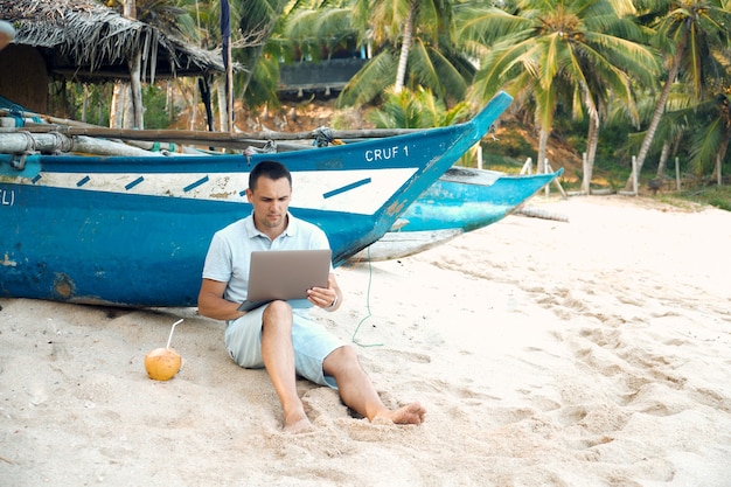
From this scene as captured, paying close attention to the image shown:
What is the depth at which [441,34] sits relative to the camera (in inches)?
942

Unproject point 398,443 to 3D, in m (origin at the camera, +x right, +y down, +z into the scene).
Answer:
(0.12, 0.74, 2.83)

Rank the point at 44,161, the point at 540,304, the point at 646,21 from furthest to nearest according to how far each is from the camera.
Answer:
the point at 646,21 → the point at 540,304 → the point at 44,161

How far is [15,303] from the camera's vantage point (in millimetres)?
4215

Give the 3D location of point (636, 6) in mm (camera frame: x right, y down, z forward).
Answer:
(7684, -6709, 21719)

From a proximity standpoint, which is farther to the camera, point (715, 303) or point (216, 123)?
point (216, 123)

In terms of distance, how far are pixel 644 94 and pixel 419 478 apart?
26698 mm

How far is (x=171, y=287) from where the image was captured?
415cm

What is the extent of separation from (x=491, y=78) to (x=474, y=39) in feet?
10.1

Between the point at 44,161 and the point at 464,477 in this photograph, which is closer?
the point at 464,477

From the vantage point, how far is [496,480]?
8.30ft

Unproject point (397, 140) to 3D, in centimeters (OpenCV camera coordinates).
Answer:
(17, -56, 417)

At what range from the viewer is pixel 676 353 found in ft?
14.6

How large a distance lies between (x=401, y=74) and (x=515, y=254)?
42.4 ft

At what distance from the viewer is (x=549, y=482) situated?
8.22ft

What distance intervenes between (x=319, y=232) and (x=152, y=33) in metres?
5.52

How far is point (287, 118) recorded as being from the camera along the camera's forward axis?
28.6 meters

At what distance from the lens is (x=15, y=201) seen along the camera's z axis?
13.9 ft

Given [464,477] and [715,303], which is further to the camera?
[715,303]

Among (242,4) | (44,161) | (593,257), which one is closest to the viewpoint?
(44,161)

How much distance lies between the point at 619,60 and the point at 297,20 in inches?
423

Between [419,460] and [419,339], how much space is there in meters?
2.03

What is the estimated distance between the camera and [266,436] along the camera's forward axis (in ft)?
9.29
